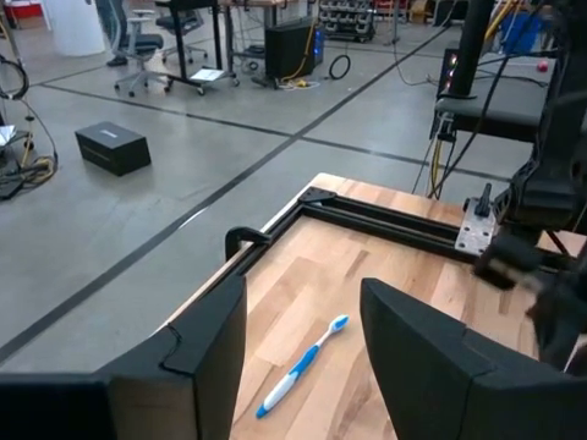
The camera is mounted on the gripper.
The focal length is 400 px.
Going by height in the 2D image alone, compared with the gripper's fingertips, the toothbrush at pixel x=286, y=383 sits lower.
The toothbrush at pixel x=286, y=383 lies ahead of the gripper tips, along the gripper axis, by 0.28 m.
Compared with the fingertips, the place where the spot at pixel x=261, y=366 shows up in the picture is lower.
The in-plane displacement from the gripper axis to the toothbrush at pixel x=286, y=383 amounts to 0.01 m to the right and 0.28 m down.
